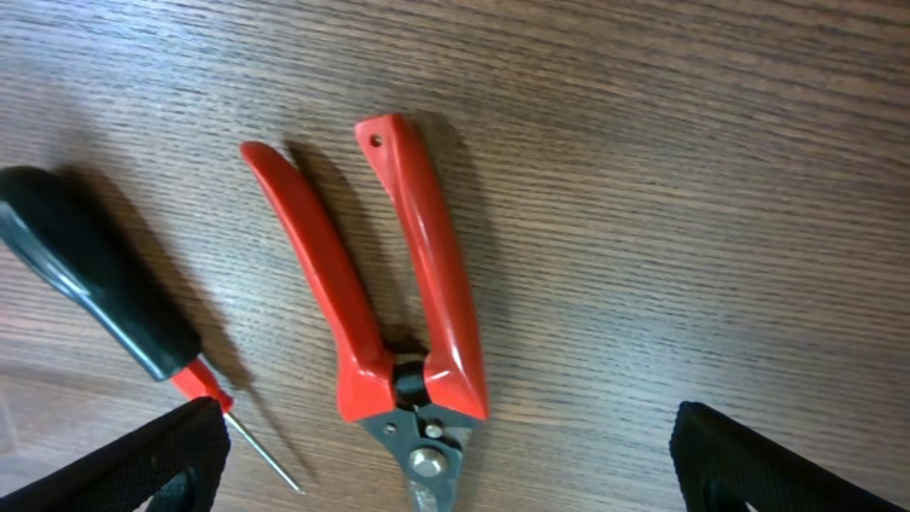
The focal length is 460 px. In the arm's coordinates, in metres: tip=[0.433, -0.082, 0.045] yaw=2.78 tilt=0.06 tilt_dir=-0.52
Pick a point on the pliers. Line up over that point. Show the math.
Pliers: pixel (418, 403)
Spot straight below the gripper: (458, 320)
Error right in the image ≈ -0.012 m
Error up in the image ≈ -0.038 m
Image right, in the arm's axes = (cos(yaw), sin(yaw)) = (cos(2.78), sin(2.78)) = (-0.935, 0.354)
Image up, in the arm's axes = (-sin(yaw), cos(yaw)) = (-0.354, -0.935)
Move = error right · image right + error up · image up = -0.012 · (-0.935, 0.354) + (-0.038) · (-0.354, -0.935) = (0.025, 0.031) m
New position = tip + move = (0.433, -0.082) + (0.025, 0.031) = (0.458, -0.051) m
Length of the move = √(0.025² + 0.031²) = 0.040 m
Lined up already (within 0.02 m)? 0.040 ≥ 0.02, so no
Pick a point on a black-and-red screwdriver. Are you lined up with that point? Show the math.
Black-and-red screwdriver: pixel (59, 232)
Spot straight below the gripper: (458, 320)
Error right in the image ≈ -0.116 m
Error up in the image ≈ 0.021 m
Image right, in the arm's axes = (cos(yaw), sin(yaw)) = (cos(2.78), sin(2.78)) = (-0.935, 0.354)
Image up, in the arm's axes = (-sin(yaw), cos(yaw)) = (-0.354, -0.935)
Move = error right · image right + error up · image up = -0.116 · (-0.935, 0.354) + 0.021 · (-0.354, -0.935) = (0.101, -0.061) m
New position = tip + move = (0.433, -0.082) + (0.101, -0.061) = (0.534, -0.143) m
Length of the move = √(0.101² + (-0.061)²) = 0.118 m
Lined up (within 0.02 m)? 0.118 ≥ 0.02, so no
